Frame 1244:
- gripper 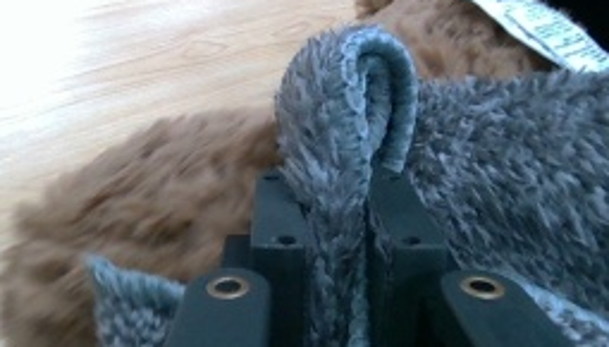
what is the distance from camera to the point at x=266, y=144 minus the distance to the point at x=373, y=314 5 cm.
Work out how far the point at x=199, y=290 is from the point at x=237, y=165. 7 cm.
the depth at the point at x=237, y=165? 14 cm.
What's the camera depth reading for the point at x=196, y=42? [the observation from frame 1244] 33 cm.
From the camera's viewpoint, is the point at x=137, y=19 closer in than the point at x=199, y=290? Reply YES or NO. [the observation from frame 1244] NO.
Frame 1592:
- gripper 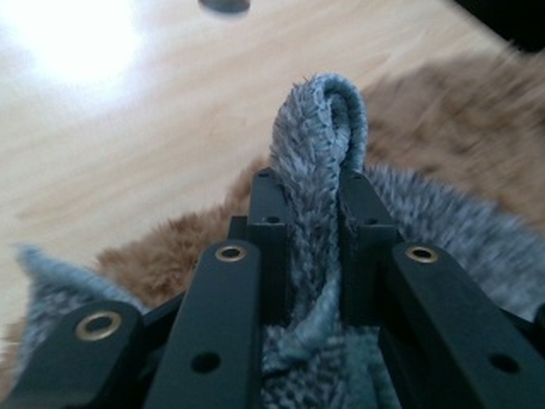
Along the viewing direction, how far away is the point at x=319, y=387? 9 cm.
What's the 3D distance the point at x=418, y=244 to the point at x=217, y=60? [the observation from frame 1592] 27 cm.
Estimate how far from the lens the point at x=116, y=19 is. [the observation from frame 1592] 31 cm.
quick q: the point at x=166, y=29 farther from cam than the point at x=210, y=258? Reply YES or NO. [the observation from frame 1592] YES.
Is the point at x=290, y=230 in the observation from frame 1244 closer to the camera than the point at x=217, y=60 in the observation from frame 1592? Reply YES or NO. YES.
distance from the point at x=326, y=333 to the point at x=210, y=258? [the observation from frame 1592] 3 cm.
